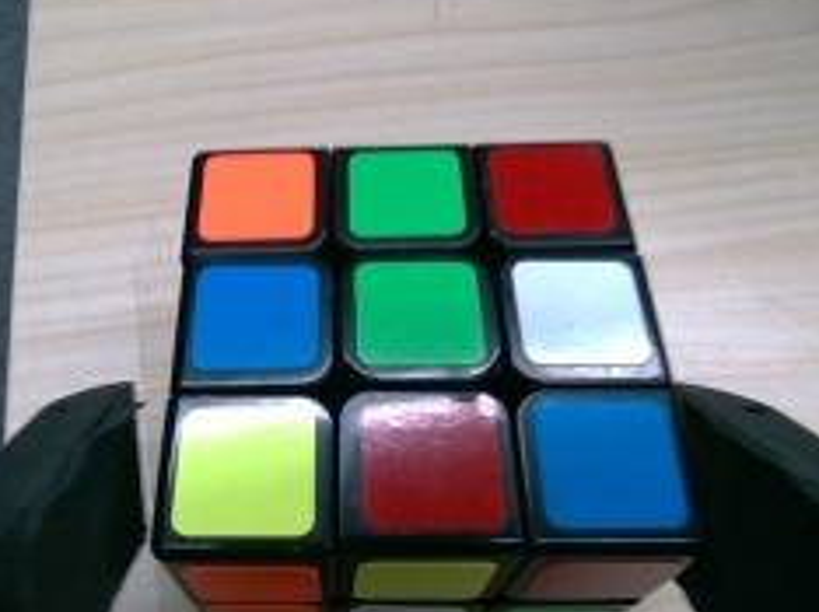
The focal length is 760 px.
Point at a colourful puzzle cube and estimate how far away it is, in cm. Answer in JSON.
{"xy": [425, 494], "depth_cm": 7.8}
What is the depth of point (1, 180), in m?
0.985
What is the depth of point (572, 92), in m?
0.186
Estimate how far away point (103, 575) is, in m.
0.080
